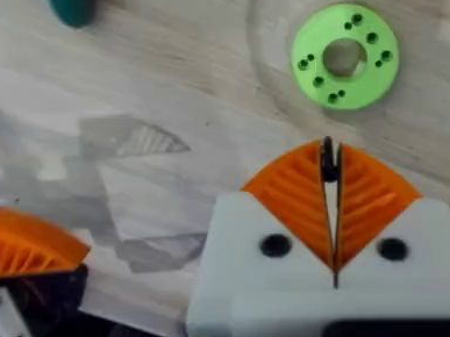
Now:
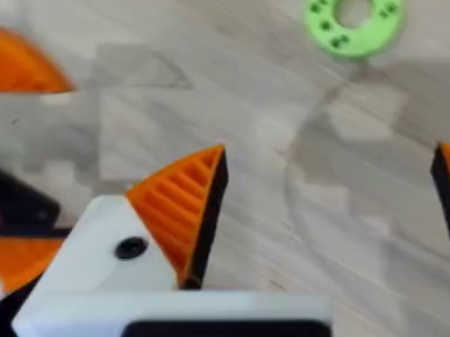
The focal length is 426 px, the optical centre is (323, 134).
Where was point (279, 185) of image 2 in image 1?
hidden
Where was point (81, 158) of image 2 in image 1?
[95, 224]
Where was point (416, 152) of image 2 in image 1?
[423, 183]
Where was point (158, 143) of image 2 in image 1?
[167, 203]
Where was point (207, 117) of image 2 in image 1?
[210, 175]
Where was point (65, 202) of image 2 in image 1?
[92, 263]
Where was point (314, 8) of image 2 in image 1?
[302, 64]
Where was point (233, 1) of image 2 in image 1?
[211, 60]
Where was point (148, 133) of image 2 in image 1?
[154, 195]
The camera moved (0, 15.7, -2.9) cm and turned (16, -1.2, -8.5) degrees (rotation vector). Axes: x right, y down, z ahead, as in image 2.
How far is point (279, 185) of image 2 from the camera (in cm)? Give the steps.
Match in image 1: hidden, so can't triangulate
Depth: about 43.0 cm
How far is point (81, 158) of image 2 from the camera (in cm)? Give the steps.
Match in image 1: (95, 224)
Lens distortion: small
With the camera's turn undone = (95, 224) rotated by (-16, 1.2, 8.5) degrees = (65, 318)
Shift in y = 318 - 158 = 160 px
Pixels from centre = 318 - 134 = 184 px
Depth = (focal length * move down - pixels from centre * move ahead) / shift = (426 * 15.7 - 184 * (-2.9)) / 160 = (6688.2 - (-533.6)) / 160 = 7221.8 / 160 = 45.1 cm
